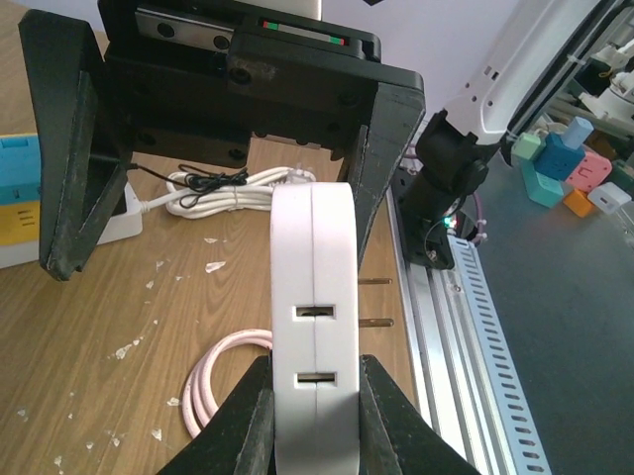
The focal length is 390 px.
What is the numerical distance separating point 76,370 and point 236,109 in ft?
0.796

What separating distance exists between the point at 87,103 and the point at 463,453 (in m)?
0.378

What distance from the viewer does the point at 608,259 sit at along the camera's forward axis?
663mm

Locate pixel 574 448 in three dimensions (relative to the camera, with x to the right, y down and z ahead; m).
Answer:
(0.256, 0.205, 0.381)

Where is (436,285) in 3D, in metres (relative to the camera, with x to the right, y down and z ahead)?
(0.148, 0.054, 0.475)

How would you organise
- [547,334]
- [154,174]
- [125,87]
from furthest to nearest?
[547,334] > [154,174] > [125,87]

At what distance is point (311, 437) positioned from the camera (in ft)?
0.239

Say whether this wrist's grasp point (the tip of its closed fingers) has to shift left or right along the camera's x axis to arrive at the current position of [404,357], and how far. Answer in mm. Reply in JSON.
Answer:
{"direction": "right", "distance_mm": 88}

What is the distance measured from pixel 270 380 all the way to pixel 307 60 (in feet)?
0.339

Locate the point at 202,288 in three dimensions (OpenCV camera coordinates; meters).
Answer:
(-0.107, 0.044, 0.367)

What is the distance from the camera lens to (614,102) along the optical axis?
1224 mm

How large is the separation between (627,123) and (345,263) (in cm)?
160.5

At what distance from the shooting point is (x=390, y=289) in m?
0.446

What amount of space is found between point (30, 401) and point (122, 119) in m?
0.226

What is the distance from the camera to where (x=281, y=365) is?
0.072m

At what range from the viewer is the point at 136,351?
1.010ft

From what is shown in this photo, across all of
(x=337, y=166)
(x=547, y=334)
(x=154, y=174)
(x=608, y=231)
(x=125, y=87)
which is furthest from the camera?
(x=608, y=231)

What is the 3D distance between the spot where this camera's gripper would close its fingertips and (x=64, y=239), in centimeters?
8.4

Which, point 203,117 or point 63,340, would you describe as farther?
point 63,340

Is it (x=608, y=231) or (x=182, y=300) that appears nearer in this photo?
(x=182, y=300)

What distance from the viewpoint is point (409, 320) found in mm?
425

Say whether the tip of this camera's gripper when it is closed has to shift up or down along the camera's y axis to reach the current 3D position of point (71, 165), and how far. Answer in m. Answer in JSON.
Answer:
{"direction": "up", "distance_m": 0.057}

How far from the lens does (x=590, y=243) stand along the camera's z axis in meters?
0.679

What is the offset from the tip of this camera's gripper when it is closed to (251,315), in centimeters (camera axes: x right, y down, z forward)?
(-6.1, 3.5, 27.0)

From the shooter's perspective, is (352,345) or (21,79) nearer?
(352,345)

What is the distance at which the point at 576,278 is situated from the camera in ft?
1.929

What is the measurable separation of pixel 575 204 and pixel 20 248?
84.9 cm
